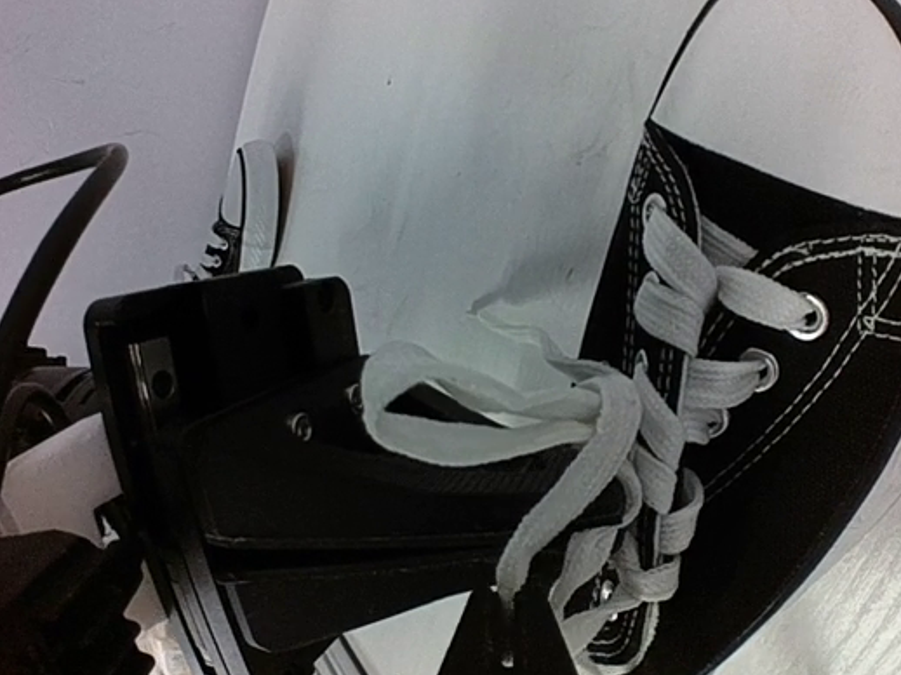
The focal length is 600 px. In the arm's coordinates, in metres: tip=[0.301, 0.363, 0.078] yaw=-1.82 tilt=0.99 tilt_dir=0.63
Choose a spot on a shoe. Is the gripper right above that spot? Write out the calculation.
Shoe: pixel (246, 228)
Where the gripper would land: (542, 596)
Offset right in the picture ≈ -0.348 m
Offset up in the picture ≈ 0.138 m
Picture right, in the arm's axes = (cos(yaw), sin(yaw)) = (cos(-1.82), sin(-1.82)) = (-0.247, -0.969)
Picture up, in the arm's axes = (-sin(yaw), cos(yaw)) = (0.969, -0.247)
Move = offset right × picture right + offset up × picture up = -0.348 × (-0.247, -0.969) + 0.138 × (0.969, -0.247) = (0.220, 0.303) m
New position = tip + move = (0.301, 0.363) + (0.220, 0.303) = (0.521, 0.666) m
Length of the move = √(0.220² + 0.303²) = 0.374 m
Lined up (within 0.02 m)? 0.374 ≥ 0.02, so no
